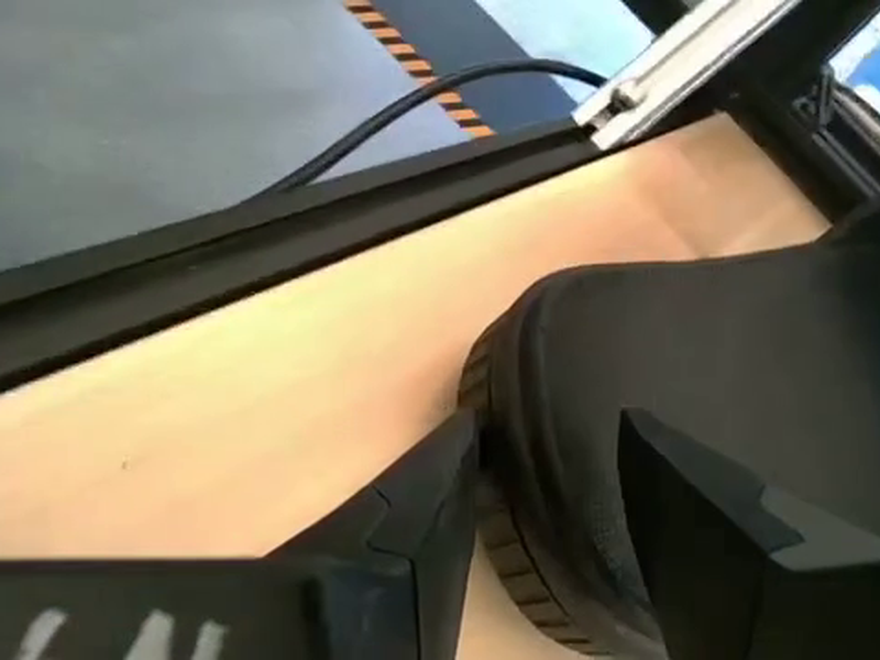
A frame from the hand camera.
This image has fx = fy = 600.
- In the wrist camera image, what side-to-side and up-down translation aligns the tool tip with the black metal frame rail @ (233, 248), in cm?
- 7.0 centimetres to the left and 2.6 centimetres up
- Distance from the jaw tips to the black metal frame rail @ (233, 248) along the approach axis, in cm?
- 3.7 centimetres
